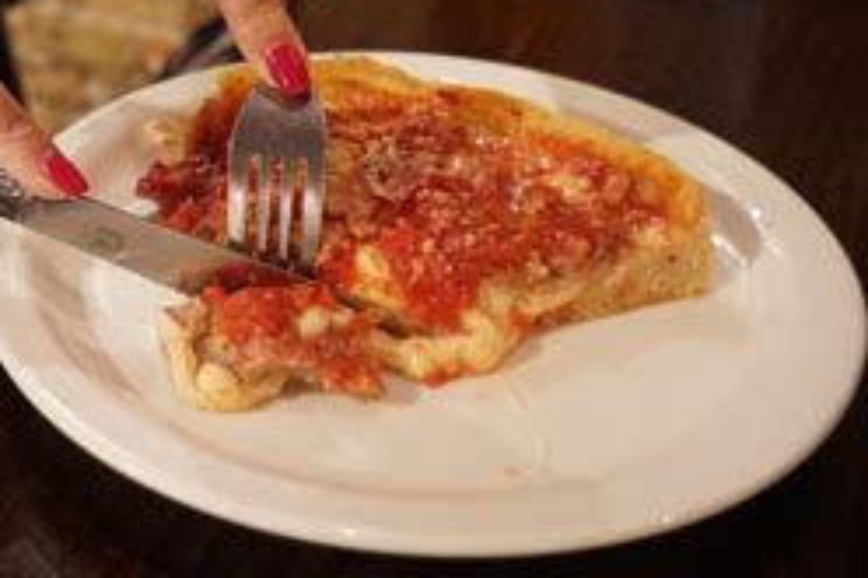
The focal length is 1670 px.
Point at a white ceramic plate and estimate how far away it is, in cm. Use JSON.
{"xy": [488, 432], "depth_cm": 42.0}
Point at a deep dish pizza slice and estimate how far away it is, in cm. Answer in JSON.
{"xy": [428, 239], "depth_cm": 47.2}
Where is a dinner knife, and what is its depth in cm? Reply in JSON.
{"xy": [64, 215], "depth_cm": 44.9}
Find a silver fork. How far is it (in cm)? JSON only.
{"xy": [281, 131], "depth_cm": 48.3}
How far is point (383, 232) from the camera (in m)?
0.474
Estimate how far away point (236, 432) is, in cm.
41.5
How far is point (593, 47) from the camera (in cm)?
63.4
